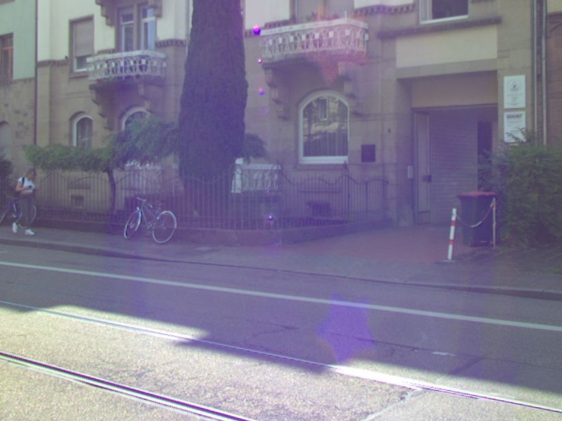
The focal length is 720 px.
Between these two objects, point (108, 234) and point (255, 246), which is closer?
point (255, 246)

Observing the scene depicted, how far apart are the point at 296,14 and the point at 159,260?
10043mm

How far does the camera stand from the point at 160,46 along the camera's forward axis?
23.8 metres

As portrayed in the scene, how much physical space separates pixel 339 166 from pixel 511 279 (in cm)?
938

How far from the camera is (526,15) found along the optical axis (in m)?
16.8

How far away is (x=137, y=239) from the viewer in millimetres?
16378

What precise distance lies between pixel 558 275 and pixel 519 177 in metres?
3.94

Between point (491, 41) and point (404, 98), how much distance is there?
9.37ft

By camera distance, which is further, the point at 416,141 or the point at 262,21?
the point at 262,21

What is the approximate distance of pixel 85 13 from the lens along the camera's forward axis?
88.0ft

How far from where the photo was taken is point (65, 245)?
50.6 ft

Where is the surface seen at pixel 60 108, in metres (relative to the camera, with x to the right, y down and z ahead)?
(-8.73, -3.90, 27.86)

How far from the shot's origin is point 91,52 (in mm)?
27006

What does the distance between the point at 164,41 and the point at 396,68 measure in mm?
8782

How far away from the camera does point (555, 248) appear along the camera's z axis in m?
14.3

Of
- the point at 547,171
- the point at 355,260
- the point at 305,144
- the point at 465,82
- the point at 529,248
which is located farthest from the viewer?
the point at 305,144

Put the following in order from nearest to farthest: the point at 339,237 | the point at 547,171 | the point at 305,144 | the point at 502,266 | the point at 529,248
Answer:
the point at 502,266 < the point at 529,248 < the point at 547,171 < the point at 339,237 < the point at 305,144

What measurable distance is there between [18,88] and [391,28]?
1732 centimetres

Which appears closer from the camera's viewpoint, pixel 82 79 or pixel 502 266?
pixel 502 266

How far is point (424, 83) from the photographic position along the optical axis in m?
19.4

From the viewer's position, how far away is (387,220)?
1899 centimetres

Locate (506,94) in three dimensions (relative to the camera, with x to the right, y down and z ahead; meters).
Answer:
(5.38, -2.71, 17.21)

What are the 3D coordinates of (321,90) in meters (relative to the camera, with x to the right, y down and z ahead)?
(1.15, -3.34, 20.40)
